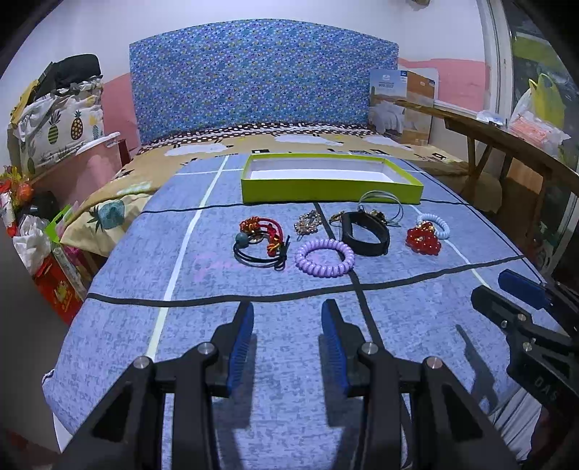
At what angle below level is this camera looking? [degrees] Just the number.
34
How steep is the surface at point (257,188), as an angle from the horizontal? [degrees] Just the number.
89
